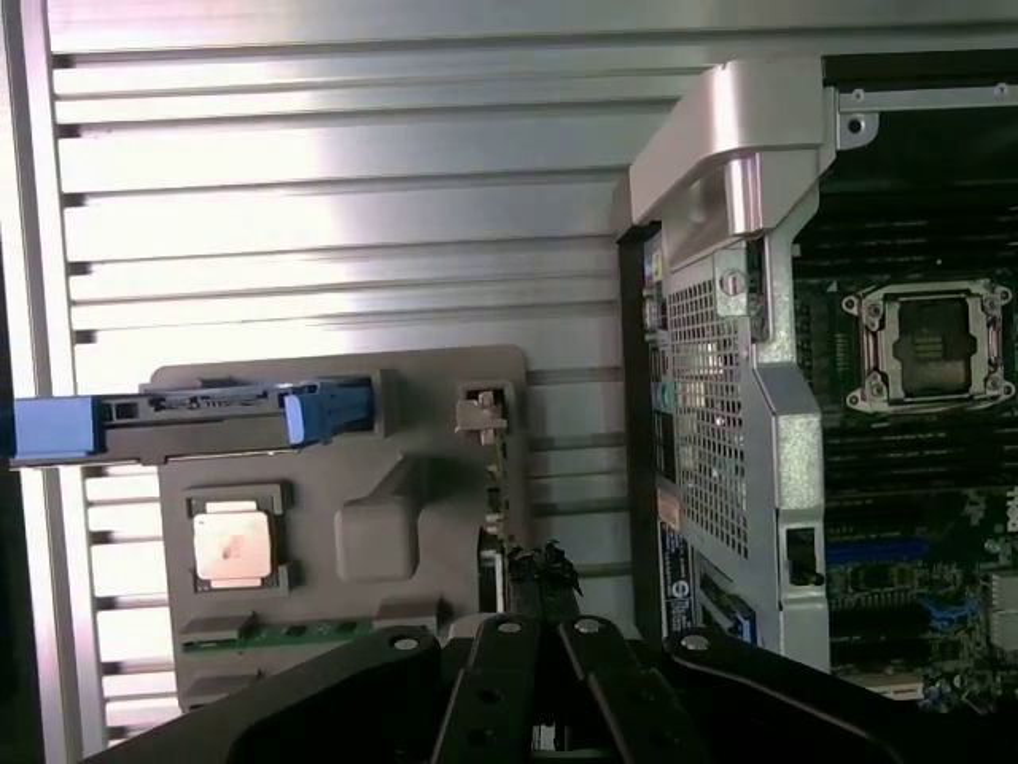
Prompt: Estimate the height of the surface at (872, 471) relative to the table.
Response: 0.7 inches

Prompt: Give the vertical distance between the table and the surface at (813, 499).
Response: 6.6 inches

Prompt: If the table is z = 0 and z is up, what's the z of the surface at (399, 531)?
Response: 5.7 inches

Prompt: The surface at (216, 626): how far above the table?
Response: 1.0 inches

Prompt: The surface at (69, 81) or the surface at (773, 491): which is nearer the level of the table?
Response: the surface at (69, 81)

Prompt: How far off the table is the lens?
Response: 14.7 inches

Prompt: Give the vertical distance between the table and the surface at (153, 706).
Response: 0.0 inches

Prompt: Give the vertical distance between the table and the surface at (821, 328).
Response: 0.8 inches

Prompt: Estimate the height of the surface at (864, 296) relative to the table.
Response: 0.8 inches

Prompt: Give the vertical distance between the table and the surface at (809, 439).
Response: 6.6 inches

